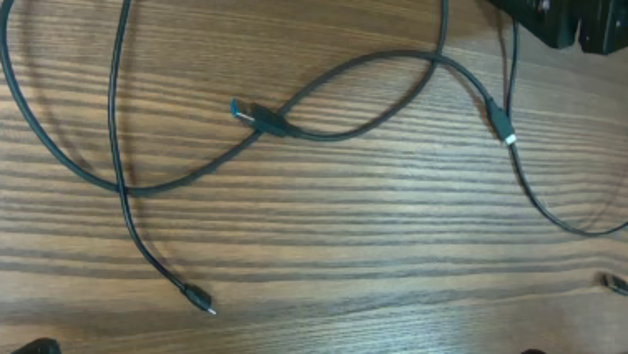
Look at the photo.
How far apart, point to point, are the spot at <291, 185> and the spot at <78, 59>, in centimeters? 14.2 cm.
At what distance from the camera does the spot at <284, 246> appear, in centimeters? 34.0 cm.
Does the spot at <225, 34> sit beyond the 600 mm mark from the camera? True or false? False.
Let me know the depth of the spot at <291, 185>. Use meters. 0.339 m.
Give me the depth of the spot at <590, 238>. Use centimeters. 46.1 cm.
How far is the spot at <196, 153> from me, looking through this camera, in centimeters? 31.2 cm.
